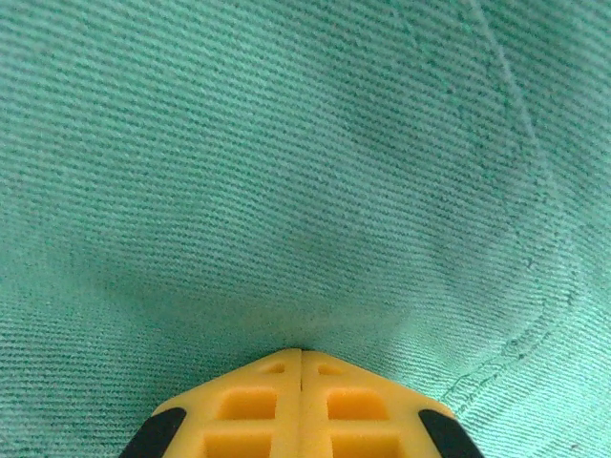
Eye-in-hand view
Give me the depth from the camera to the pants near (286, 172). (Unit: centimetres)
Looks like 7.2 centimetres.
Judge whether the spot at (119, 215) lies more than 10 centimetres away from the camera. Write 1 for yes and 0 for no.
0
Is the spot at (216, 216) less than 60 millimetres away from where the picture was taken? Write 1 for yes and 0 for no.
0
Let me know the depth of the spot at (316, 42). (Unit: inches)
It's roughly 2.6 inches from the lens.
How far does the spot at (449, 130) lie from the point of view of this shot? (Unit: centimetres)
7.3 centimetres, roughly.
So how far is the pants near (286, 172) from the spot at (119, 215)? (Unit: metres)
Around 0.032 metres, point to point.
